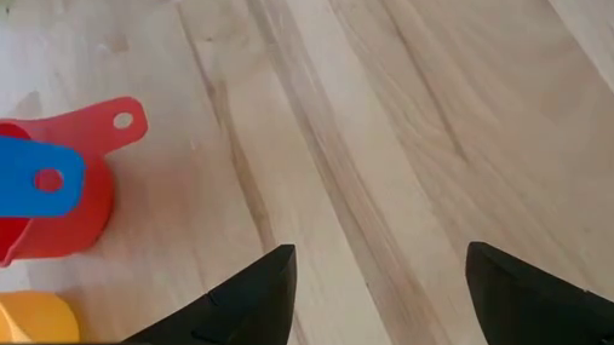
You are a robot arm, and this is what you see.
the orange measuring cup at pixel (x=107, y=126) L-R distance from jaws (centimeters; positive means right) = -14.1
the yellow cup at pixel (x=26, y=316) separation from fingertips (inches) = 9.2
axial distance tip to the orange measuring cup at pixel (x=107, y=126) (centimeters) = 11.3
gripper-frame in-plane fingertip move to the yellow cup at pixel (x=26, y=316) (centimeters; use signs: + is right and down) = [-19.7, 8.6]
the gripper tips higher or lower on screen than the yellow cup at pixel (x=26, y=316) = higher
